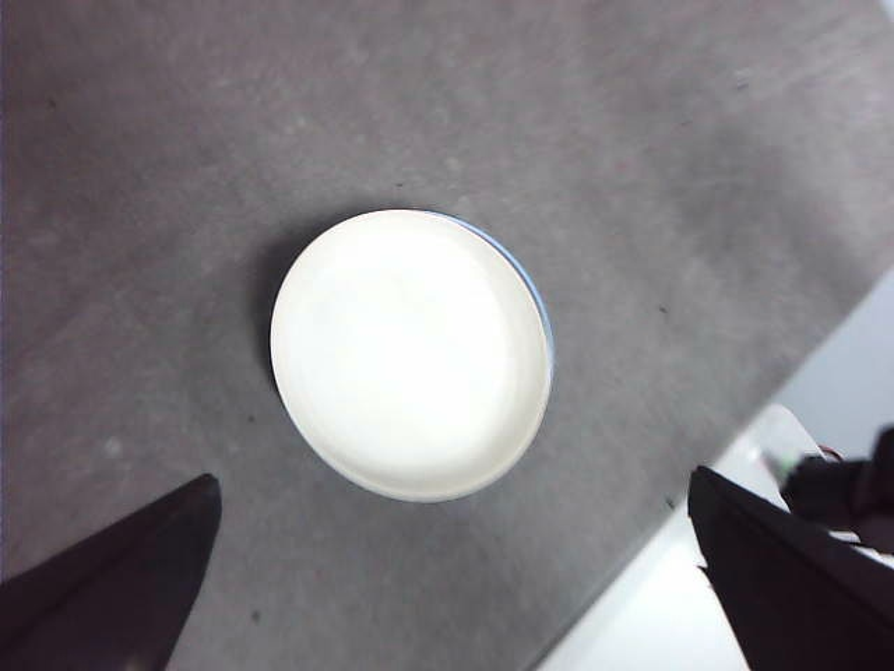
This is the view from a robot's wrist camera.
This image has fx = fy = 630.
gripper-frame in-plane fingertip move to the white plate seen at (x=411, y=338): 0.034 metres left, 0.089 metres down
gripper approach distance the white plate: 0.317 metres
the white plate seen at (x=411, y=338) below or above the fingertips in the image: above
